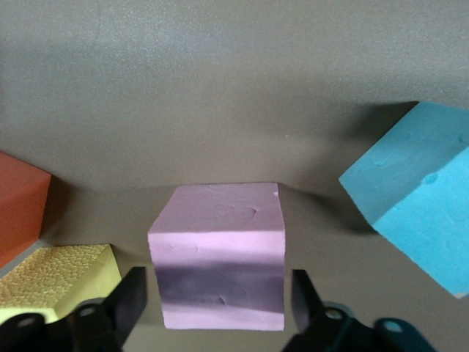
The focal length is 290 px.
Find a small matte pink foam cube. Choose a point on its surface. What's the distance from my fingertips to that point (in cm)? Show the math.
Where the fingertips would meet: at (219, 286), depth ~ 16.4 cm
Small matte pink foam cube: at (217, 235), depth ~ 12.8 cm
Ahead = object depth - fingertip depth = 12.8 - 16.4 = -3.6 cm
Right of the fingertips ~ 0.1 cm
Down from the fingertips ~ -3.7 cm
Straight-line distance = sqrt(ahead**2 + right**2 + down**2) = sqrt((-3.6)**2 + 0.1**2 + (-3.7)**2) = 5.2 cm
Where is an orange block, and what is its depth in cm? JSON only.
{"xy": [25, 182], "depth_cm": 17.5}
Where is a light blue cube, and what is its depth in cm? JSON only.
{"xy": [407, 185], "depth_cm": 11.9}
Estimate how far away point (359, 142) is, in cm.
16.5
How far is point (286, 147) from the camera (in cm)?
17.0
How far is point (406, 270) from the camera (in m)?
0.193
